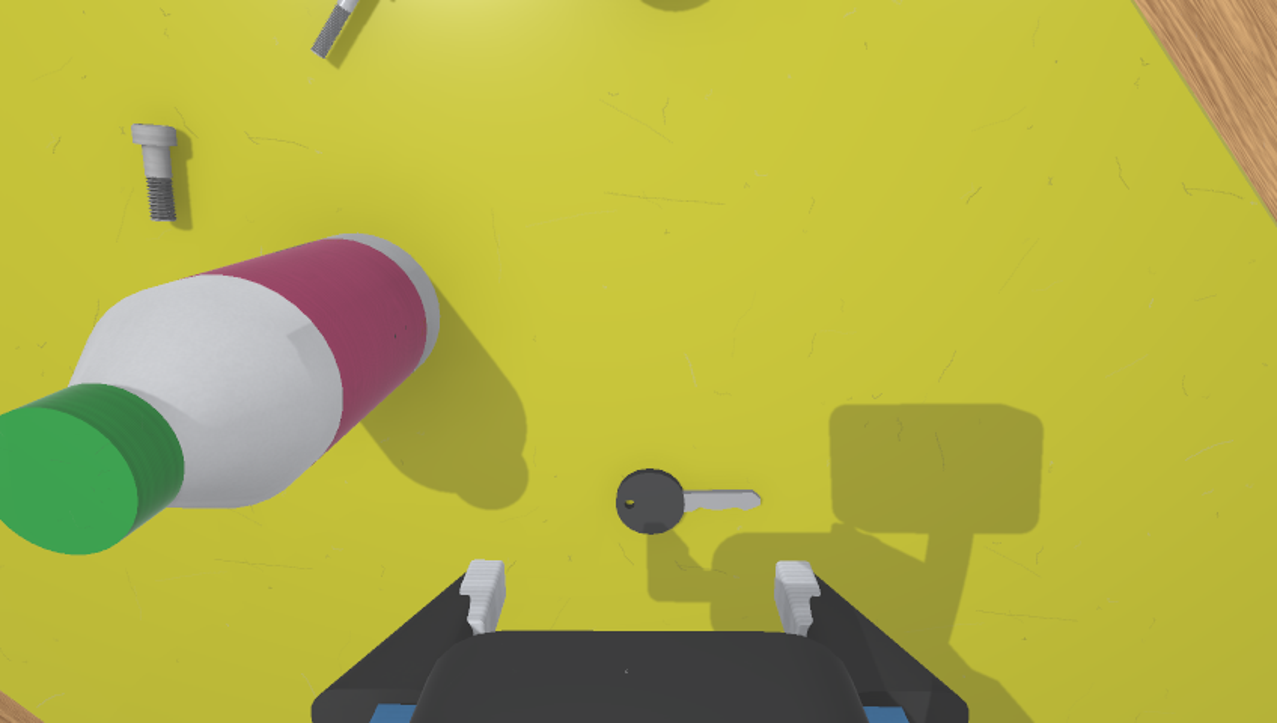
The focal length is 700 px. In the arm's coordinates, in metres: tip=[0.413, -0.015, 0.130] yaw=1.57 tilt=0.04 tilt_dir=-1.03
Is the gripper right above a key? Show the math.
Key: pixel (670, 500)
Spot straight below the gripper: (650, 407)
Error right in the image ≈ 0.008 m
Error up in the image ≈ -0.037 m
Image right, in the arm's axes = (cos(yaw), sin(yaw)) = (cos(1.57), sin(1.57)) = (0.001, 1.000)
Image up, in the arm's axes = (-sin(yaw), cos(yaw)) = (-1.000, 0.001)
Move = error right * image right + error up * image up = 0.008 * (0.001, 1.000) + (-0.037) * (-1.000, 0.001) = (0.037, 0.008) m
Goal = tip + move = (0.413, -0.015) + (0.037, 0.008) = (0.450, -0.007) m
Length of the move = sqrt(0.037^2 + 0.008^2) = 0.038 m
Lined up (within 0.02 m)? 0.038 >= 0.02, so no
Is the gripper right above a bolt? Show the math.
Bolt: pixel (333, 27)
Spot straight below the gripper: (650, 407)
Error right in the image ≈ -0.101 m
Error up in the image ≈ 0.131 m
Image right, in the arm's axes = (cos(yaw), sin(yaw)) = (cos(1.57), sin(1.57)) = (0.001, 1.000)
Image up, in the arm's axes = (-sin(yaw), cos(yaw)) = (-1.000, 0.001)
Move = error right * image right + error up * image up = -0.101 * (0.001, 1.000) + 0.131 * (-1.000, 0.001) = (-0.131, -0.101) m
Goal = tip + move = (0.413, -0.015) + (-0.131, -0.101) = (0.282, -0.116) m
Length of the move = sqrt((-0.131)^2 + (-0.101)^2) = 0.165 m
Lined up (within 0.02 m)? 0.165 >= 0.02, so no
